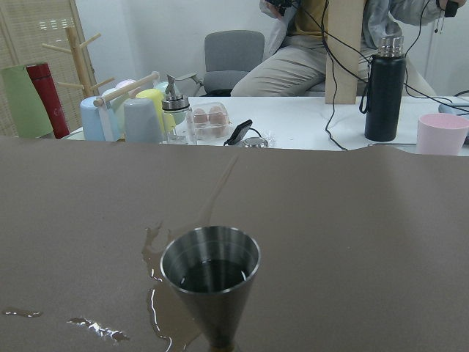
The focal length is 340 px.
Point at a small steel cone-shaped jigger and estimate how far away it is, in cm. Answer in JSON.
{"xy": [210, 264], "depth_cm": 18.4}
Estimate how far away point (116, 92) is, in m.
0.688
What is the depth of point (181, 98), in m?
0.636
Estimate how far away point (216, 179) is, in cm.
47.6
